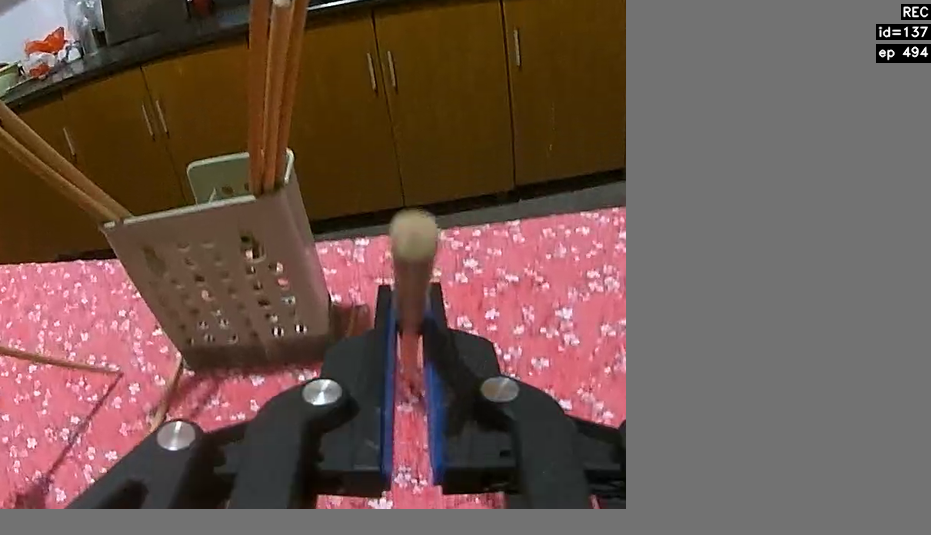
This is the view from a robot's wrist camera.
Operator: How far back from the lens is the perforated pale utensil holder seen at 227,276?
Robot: 0.310 m
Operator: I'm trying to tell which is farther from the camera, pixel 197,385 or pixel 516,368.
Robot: pixel 197,385
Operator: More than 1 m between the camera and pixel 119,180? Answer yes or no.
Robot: yes
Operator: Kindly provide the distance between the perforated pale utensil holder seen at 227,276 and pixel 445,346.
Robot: 0.231 m
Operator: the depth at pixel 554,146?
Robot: 1.358 m
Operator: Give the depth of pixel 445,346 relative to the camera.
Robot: 0.094 m
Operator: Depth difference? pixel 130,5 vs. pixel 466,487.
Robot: 1.654 m
